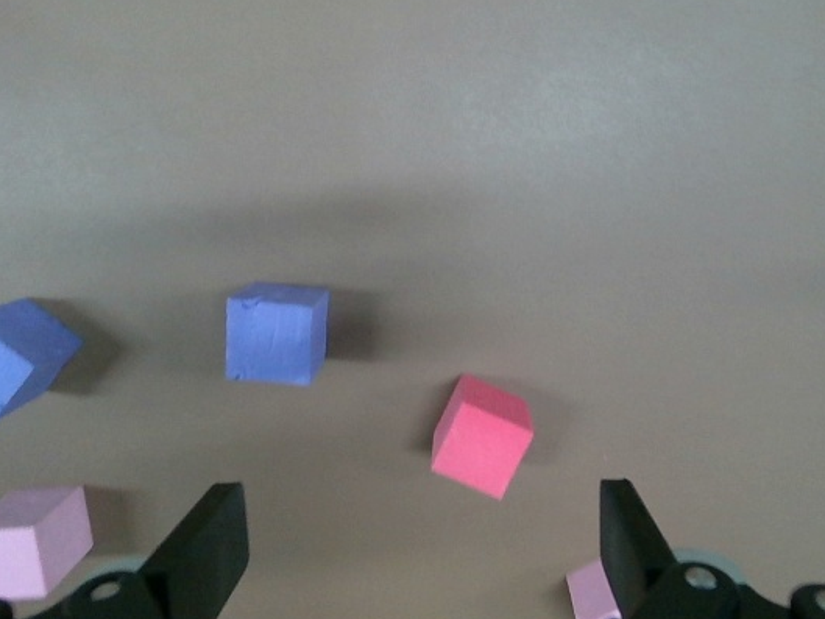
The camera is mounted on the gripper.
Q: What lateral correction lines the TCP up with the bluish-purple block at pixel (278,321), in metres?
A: The side offset from the fingertips to the bluish-purple block at pixel (278,321) works out to 0.118 metres to the left.
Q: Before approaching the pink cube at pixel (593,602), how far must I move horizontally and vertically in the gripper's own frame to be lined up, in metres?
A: The sideways and vertical offset from the gripper's axis to the pink cube at pixel (593,602) is 0.120 metres to the right and 0.249 metres down.
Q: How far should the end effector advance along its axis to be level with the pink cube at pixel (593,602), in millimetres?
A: Moving straight along its axis, the tool tip reaches the level of the pink cube at pixel (593,602) after 298 millimetres.
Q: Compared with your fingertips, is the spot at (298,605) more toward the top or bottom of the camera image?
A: The spot at (298,605) is nearer the bottom of the camera image than the fingertips.
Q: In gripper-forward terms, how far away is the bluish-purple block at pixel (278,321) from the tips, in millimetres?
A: The bluish-purple block at pixel (278,321) lies ahead of the gripper tips, along the gripper axis, by 265 millimetres.
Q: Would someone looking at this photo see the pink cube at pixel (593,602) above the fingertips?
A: No.
